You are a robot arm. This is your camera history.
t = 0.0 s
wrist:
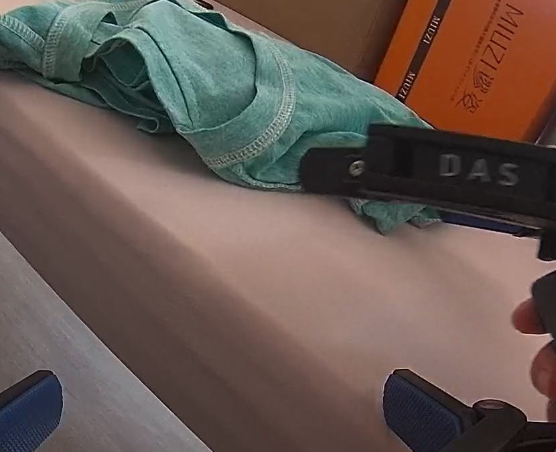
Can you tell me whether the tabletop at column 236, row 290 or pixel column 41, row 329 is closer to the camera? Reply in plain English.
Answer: It looks like the tabletop at column 236, row 290 is nearer.
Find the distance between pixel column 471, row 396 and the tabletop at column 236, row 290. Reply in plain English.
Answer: About 4.1 inches apart.
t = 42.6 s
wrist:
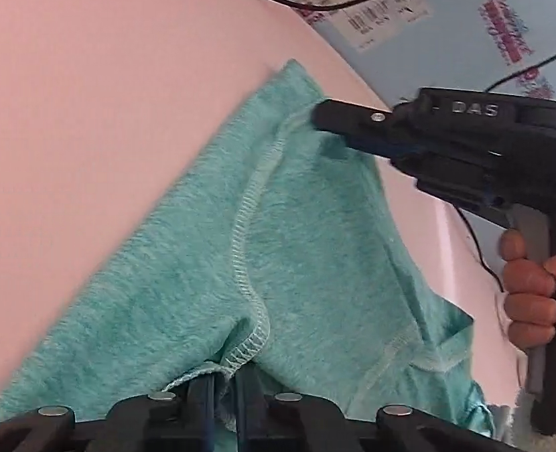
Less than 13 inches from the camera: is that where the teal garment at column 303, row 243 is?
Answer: yes
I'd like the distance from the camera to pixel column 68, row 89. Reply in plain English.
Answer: The depth is 6.5 inches.
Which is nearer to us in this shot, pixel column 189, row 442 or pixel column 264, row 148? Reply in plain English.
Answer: I'd say pixel column 189, row 442.
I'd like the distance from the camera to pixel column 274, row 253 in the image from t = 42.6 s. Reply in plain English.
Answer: Its depth is about 8.8 inches.
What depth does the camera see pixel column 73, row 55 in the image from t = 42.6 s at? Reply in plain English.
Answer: Pixel column 73, row 55 in the image from t = 42.6 s sits about 6.8 inches away.
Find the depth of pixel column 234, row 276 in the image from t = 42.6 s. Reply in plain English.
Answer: About 7.7 inches.
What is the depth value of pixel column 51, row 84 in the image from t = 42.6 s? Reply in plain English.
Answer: 6.3 inches or so.
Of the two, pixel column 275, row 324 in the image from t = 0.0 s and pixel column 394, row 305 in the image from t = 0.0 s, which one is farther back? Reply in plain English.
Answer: Pixel column 394, row 305 in the image from t = 0.0 s is deeper.
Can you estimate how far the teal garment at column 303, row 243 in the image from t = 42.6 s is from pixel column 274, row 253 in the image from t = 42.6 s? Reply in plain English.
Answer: Around 1.0 inches, point to point.
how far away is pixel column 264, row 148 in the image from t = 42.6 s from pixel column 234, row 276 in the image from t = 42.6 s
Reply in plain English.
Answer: I'd say 3.1 inches.
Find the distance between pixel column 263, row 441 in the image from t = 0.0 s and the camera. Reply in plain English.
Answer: It's about 6.8 inches away.
